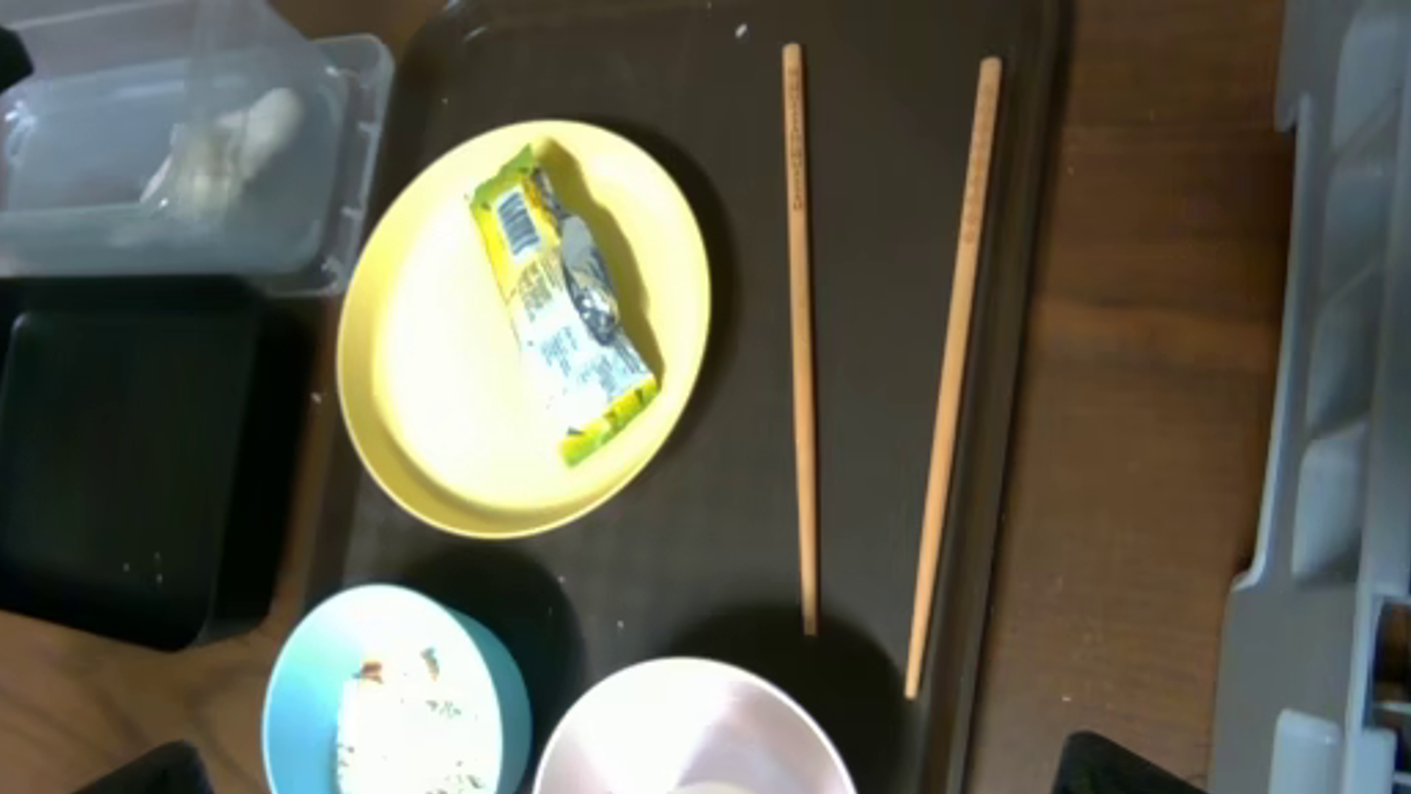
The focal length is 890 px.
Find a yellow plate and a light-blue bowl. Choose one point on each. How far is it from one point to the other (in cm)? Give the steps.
Yellow plate: pixel (448, 427), depth ≈ 41.4 cm
Light-blue bowl: pixel (377, 622), depth ≈ 39.9 cm
Gap across the image ≈ 9.3 cm
Depth gap = 41.4 - 39.9 = 1.5 cm
Total distance = √(gap across the image² + depth gap²) = √(9.3² + 1.5²) = 9.4 cm
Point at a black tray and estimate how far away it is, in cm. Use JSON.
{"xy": [662, 578], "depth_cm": 36.4}
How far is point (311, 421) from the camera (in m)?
0.451
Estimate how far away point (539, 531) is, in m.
0.368
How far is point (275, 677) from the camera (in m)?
0.383
